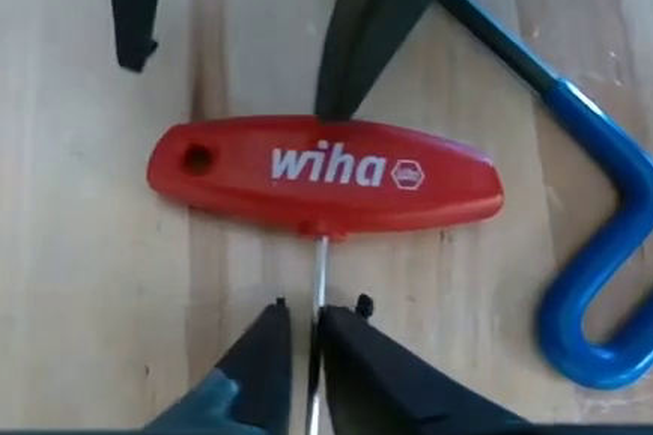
I need the width of the red handle. Use m. A rough figure will do. Format: JSON
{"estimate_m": 0.02}
Give the true size of the red handle along its longest axis. Use m. A rough figure will do. Format: JSON
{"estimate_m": 0.07}
What's the depth to the red handle (m)? A rough figure will do. Format: JSON
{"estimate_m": 0.09}
